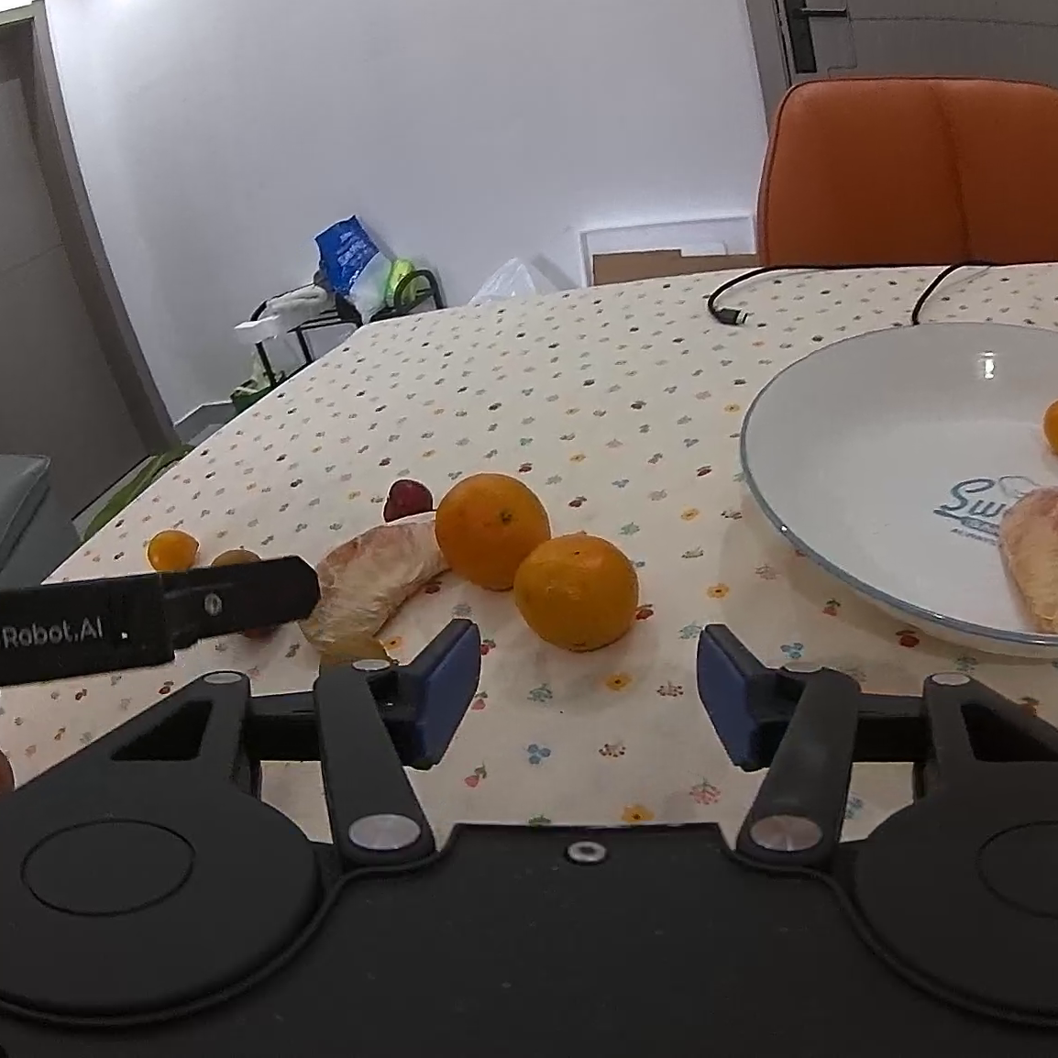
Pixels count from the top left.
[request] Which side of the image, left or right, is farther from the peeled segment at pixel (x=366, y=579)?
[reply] right
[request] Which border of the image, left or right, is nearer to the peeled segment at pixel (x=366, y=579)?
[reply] left
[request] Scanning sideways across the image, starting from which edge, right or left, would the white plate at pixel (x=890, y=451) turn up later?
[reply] left
